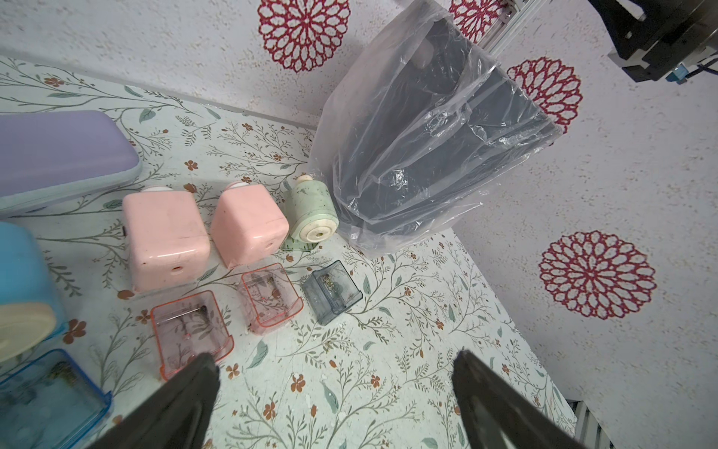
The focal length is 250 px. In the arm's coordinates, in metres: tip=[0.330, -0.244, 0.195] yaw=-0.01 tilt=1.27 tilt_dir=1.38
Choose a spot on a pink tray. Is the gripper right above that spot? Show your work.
Pink tray: at (190, 330)
Going straight down, the gripper lands at: (230, 423)
Offset right in the image ≈ -0.056 m
Offset up in the image ≈ 0.062 m
Image right, in the arm's axes = (cos(yaw), sin(yaw)) = (cos(-0.01), sin(-0.01)) = (1.000, -0.010)
Image up, in the arm's axes = (-sin(yaw), cos(yaw)) = (0.010, 1.000)
Move = offset right × image right + offset up × image up = -0.056 × (1.000, -0.010) + 0.062 × (0.010, 1.000) = (-0.055, 0.063) m
Target = tip + move = (0.330, -0.244) + (-0.055, 0.063) = (0.275, -0.181) m
Length of the move = √((-0.055)² + 0.063²) = 0.084 m
Lined up (within 0.02 m)? 0.084 ≥ 0.02, so no
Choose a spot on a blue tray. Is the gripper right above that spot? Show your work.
Blue tray: at (46, 392)
Going straight down, the gripper lands at: (230, 423)
Offset right in the image ≈ -0.126 m
Offset up in the image ≈ 0.009 m
Image right, in the arm's axes = (cos(yaw), sin(yaw)) = (cos(-0.01), sin(-0.01)) = (1.000, -0.010)
Image up, in the arm's axes = (-sin(yaw), cos(yaw)) = (0.010, 1.000)
Move = offset right × image right + offset up × image up = -0.126 × (1.000, -0.010) + 0.009 × (0.010, 1.000) = (-0.126, 0.010) m
Target = tip + move = (0.330, -0.244) + (-0.126, 0.010) = (0.204, -0.234) m
Length of the move = √((-0.126)² + 0.010²) = 0.126 m
Lined up (within 0.02 m)? 0.126 ≥ 0.02, so no
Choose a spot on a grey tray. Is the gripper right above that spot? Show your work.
Grey tray: at (331, 292)
Going straight down, the gripper lands at: (230, 423)
Offset right in the image ≈ 0.088 m
Offset up in the image ≈ 0.135 m
Image right, in the arm's axes = (cos(yaw), sin(yaw)) = (cos(-0.01), sin(-0.01)) = (1.000, -0.010)
Image up, in the arm's axes = (-sin(yaw), cos(yaw)) = (0.010, 1.000)
Move = offset right × image right + offset up × image up = 0.088 × (1.000, -0.010) + 0.135 × (0.010, 1.000) = (0.089, 0.134) m
Target = tip + move = (0.330, -0.244) + (0.089, 0.134) = (0.419, -0.110) m
Length of the move = √(0.089² + 0.134²) = 0.161 m
Lined up (within 0.02 m)? 0.161 ≥ 0.02, so no
